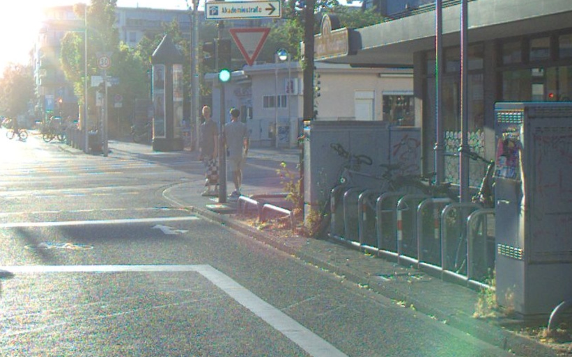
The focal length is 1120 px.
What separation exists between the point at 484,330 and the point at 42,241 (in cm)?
760

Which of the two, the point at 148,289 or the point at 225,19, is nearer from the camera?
the point at 148,289

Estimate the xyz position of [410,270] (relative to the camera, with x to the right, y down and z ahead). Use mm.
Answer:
(1253, 886, 11628)

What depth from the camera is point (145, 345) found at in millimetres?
7830

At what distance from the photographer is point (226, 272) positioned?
1198 centimetres

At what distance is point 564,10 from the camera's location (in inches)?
588

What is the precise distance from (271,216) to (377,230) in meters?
3.84

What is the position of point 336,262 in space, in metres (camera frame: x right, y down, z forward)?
(0.55, 0.88, 12.55)

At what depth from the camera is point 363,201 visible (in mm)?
13508

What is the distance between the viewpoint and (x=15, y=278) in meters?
11.3

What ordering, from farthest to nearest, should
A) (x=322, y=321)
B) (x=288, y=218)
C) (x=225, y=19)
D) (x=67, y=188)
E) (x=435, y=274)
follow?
(x=67, y=188) > (x=225, y=19) > (x=288, y=218) > (x=435, y=274) > (x=322, y=321)

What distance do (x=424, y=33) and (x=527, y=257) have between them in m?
10.9

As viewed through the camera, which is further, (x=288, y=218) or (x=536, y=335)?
(x=288, y=218)

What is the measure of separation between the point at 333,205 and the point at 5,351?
719cm

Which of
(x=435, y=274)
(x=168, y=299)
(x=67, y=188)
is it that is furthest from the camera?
(x=67, y=188)

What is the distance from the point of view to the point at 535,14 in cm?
1567

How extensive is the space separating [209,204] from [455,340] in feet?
41.8

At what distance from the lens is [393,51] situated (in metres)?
24.8

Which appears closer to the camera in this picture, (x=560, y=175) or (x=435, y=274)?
(x=560, y=175)

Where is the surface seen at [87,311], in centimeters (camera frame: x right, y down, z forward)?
(-163, 105, 922)

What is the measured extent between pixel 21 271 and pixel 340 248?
3993 millimetres

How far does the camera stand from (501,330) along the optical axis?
857cm

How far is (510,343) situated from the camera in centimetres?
840
